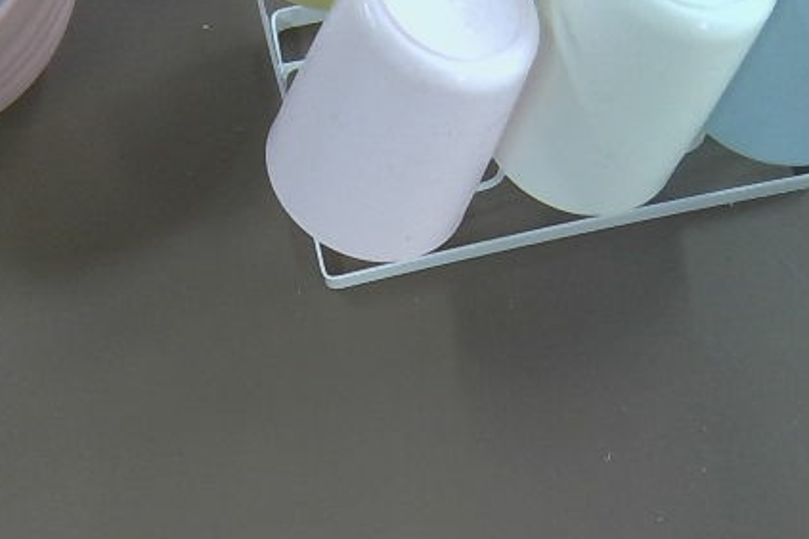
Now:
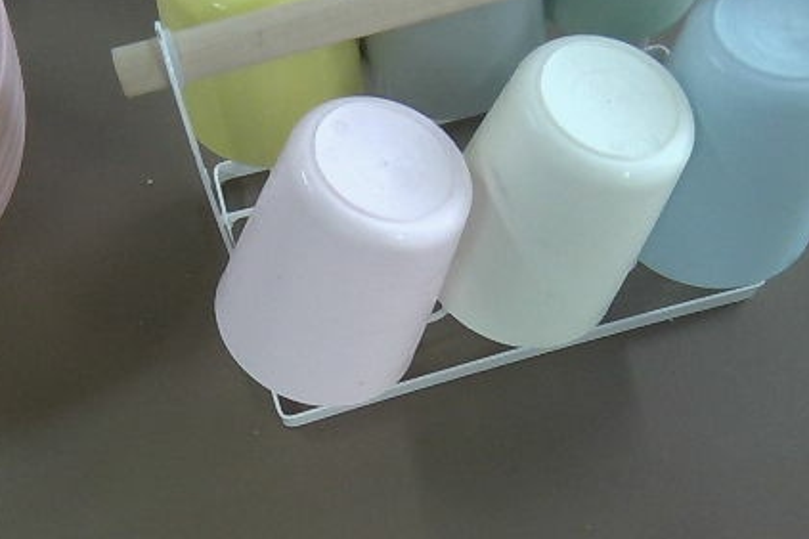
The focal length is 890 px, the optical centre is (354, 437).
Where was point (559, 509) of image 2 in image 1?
[596, 389]
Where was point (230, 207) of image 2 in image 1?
[285, 57]
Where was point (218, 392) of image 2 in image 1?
[264, 249]
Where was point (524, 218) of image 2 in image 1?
[591, 70]
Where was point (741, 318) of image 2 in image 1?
[804, 207]
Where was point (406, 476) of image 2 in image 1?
[445, 346]
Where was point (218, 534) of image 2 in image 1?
[256, 390]
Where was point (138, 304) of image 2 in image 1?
[188, 155]
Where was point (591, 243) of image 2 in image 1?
[658, 101]
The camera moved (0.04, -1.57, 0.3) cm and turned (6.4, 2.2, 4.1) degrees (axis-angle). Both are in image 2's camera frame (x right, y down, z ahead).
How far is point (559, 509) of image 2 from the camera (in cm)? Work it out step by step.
Same point in image 1: (596, 389)
Lens distortion: small
Without the rotation = (596, 389) rotated by (-6.4, -2.2, -4.1) degrees = (559, 473)
Shift in y = 473 - 509 = -36 px
Pixels from centre = 473 - 437 = 36 px
Depth = (focal length * move down - pixels from centre * move ahead) / shift = (890 * (-1.57) - 36 * 0.3) / (-36) = (-1397.3 - 10.8) / (-36) = -1408.1 / (-36) = 39.1 cm
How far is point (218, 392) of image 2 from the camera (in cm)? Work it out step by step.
Same point in image 1: (264, 249)
Lens distortion: small
Without the rotation = (264, 249) rotated by (-6.4, -2.2, -4.1) degrees = (222, 358)
Shift in y = 358 - 392 = -34 px
Pixels from centre = 358 - 437 = -79 px
Depth = (focal length * move down - pixels from centre * move ahead) / shift = (890 * (-1.57) - (-79) * 0.3) / (-34) = (-1397.3 - (-23.7)) / (-34) = -1373.6 / (-34) = 40.4 cm
